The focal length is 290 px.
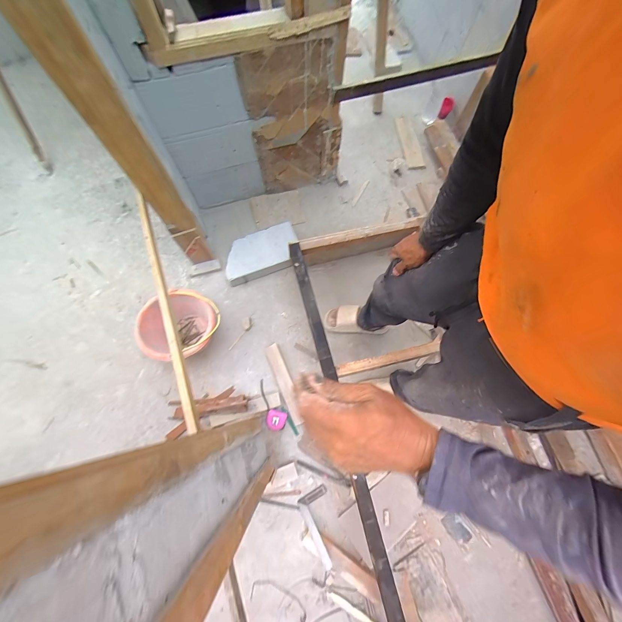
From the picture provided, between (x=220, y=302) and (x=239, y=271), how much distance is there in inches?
6.64

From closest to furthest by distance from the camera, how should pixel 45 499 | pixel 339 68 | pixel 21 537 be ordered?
pixel 21 537, pixel 45 499, pixel 339 68

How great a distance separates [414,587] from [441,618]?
0.397ft

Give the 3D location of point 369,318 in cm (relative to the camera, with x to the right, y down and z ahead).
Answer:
(22.6, 3.0, 110.0)

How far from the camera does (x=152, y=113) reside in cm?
97.5

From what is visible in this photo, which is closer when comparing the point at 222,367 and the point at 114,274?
the point at 222,367

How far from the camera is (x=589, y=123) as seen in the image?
0.17 meters

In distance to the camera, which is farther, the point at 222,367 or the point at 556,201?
the point at 222,367

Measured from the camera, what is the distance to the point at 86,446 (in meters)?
1.17

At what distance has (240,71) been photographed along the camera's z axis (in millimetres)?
894

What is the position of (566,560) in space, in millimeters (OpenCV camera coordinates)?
(196, 191, 219)

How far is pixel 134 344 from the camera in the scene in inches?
50.15

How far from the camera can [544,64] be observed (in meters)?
0.19

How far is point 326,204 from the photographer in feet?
4.89

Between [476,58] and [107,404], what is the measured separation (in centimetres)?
209.3

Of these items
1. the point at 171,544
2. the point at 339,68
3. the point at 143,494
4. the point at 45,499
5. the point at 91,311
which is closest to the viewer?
the point at 45,499

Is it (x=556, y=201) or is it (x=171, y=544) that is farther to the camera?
(x=171, y=544)

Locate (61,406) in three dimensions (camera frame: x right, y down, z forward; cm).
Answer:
(-106.9, 41.1, 122.4)

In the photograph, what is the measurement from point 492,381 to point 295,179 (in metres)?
1.31

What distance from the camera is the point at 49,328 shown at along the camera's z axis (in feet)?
4.39

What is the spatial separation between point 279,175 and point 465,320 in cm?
120.9

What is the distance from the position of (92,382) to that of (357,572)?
51.32 inches

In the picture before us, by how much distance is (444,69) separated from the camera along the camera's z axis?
1.16 meters
